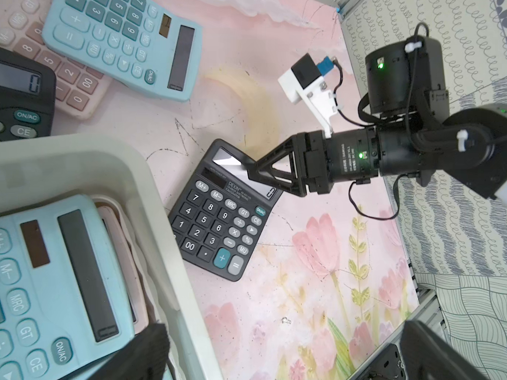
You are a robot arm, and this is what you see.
Q1. Identify whether the black calculator at <224, 205> is left or right of the gripper in the image. Use a full sentence.
A1. The black calculator at <224, 205> is positioned to the gripper's left.

Q2. How much lateral travel brings the tool tip in line with the blue calculator at <106, 27>? Report lengths in centimeters. A rough figure will do. Use a full sentence.
A2. The arm's lateral step to align the jaws with the blue calculator at <106, 27> is 20 centimetres to the left.

Q3. Relative to the gripper, where exactly is the white storage box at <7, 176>: left/right, above/below, ahead/behind? Report lengths in centimeters. A rough figure will do. Use a full sentence.
A3. Your fingertips get to the white storage box if you move the hand 16 centimetres to the left, 3 centimetres up and 7 centimetres forward.

Q4. How much approach distance remains between the fingertips and the blue calculator at <106, 27>? Report lengths in centimeters. A rough figure will do. Use a full sentence.
A4. Looking down the gripper's axis, the fingertips are behind the blue calculator at <106, 27> by 27 centimetres.

Q5. Gripper-frame vertical error to the blue calculator at <106, 27>? Report lengths in centimeters. A rough figure will do. Use a full sentence.
A5. Viewed through the wrist-mounted camera, the blue calculator at <106, 27> is displaced vertically from the gripper's boresight by 12 centimetres up.

